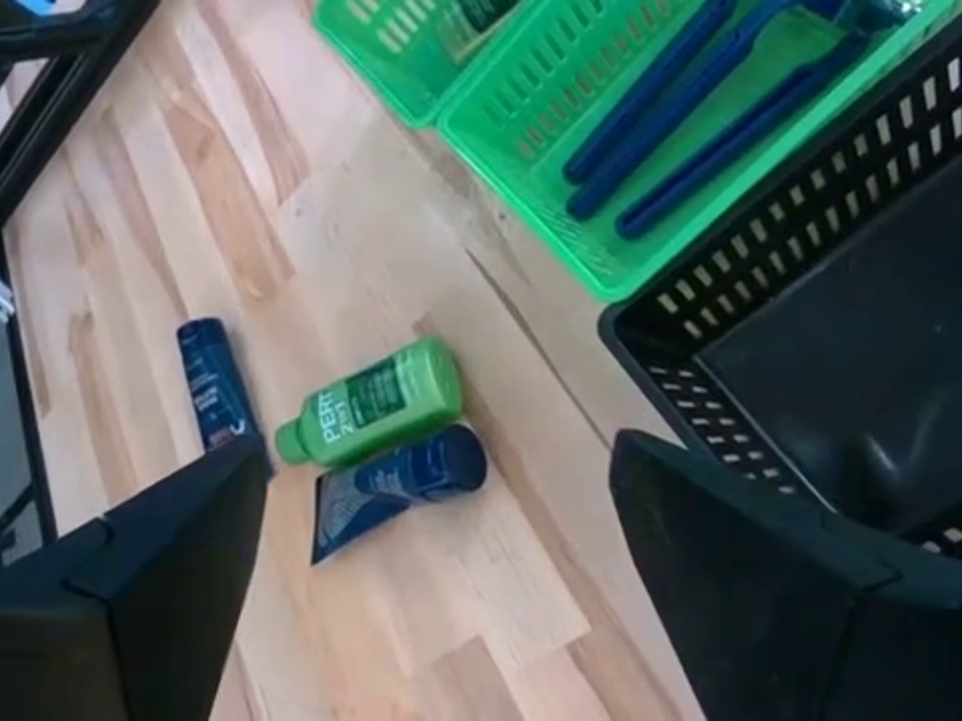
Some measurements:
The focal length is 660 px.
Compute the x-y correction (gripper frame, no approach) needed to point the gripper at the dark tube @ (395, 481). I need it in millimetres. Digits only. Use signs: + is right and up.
[-8, -87]
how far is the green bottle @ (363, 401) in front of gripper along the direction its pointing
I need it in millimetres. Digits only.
176
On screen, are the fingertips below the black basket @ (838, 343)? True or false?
True.
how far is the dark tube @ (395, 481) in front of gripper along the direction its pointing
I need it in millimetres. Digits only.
139
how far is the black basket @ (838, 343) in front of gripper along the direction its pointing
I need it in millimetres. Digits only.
107
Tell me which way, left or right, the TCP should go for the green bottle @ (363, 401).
left
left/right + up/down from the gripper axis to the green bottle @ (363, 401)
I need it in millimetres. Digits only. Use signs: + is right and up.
[-22, -68]
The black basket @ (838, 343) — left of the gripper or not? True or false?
False.
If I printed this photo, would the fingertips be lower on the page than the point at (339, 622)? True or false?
False.
